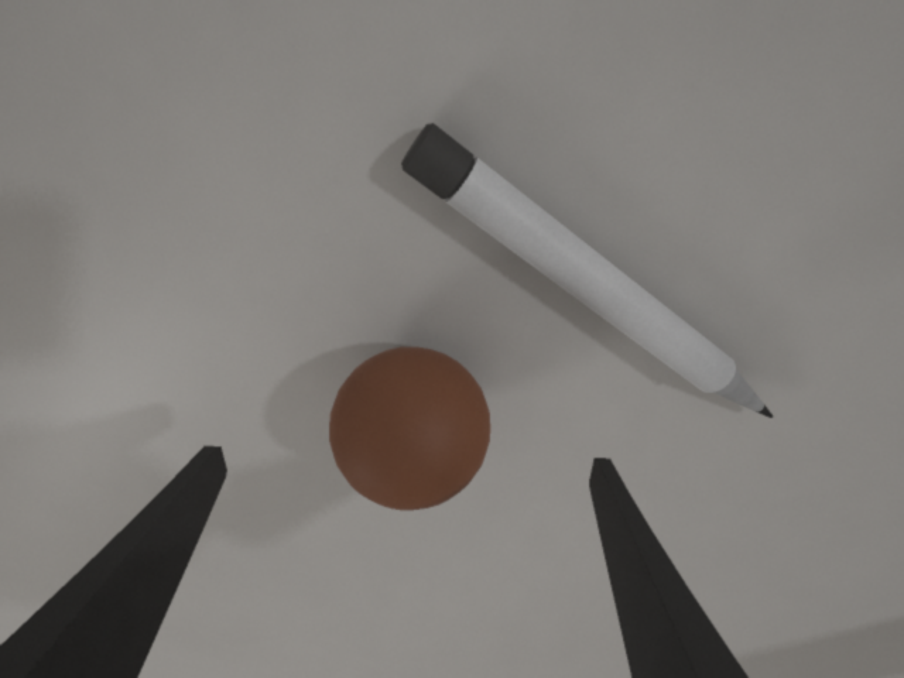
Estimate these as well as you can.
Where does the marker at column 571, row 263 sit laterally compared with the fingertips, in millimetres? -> Approximately 37 millimetres right.
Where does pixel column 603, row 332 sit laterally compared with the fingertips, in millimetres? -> Approximately 52 millimetres right.
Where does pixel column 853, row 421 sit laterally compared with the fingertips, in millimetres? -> Approximately 131 millimetres right.
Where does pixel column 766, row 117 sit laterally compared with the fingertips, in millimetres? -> Approximately 75 millimetres right.
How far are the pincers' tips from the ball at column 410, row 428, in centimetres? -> That's about 1 centimetre.
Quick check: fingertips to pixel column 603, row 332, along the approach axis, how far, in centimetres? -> Approximately 3 centimetres.
